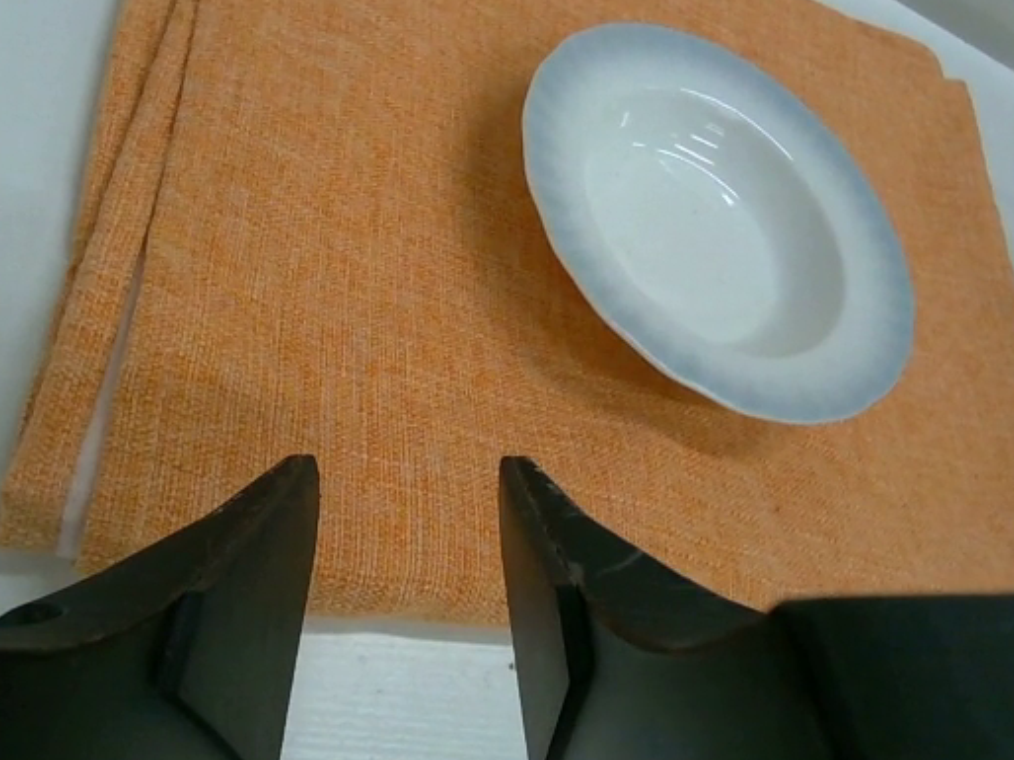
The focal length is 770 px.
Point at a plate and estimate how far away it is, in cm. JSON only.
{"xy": [709, 216], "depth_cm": 33.1}
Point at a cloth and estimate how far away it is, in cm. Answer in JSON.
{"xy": [314, 259], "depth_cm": 24.3}
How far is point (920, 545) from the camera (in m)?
0.319
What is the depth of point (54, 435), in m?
0.182
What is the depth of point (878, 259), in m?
0.325
